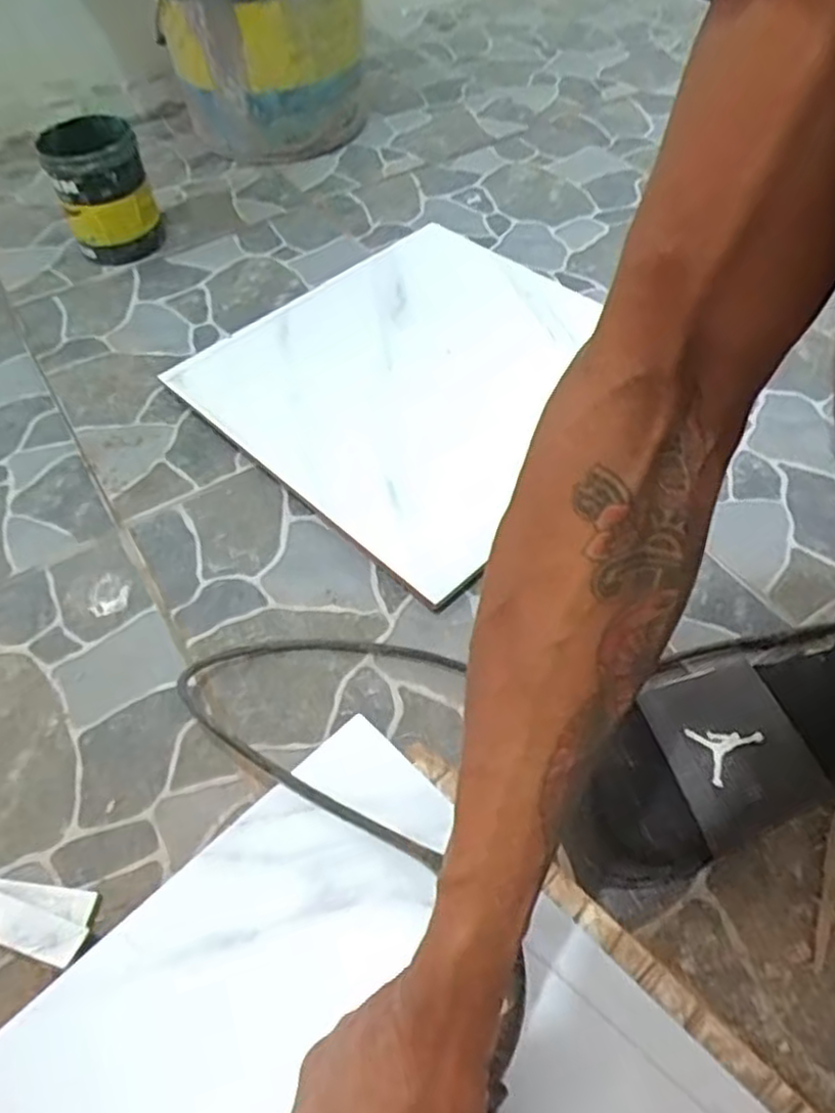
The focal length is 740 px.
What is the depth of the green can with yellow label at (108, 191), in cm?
94.4
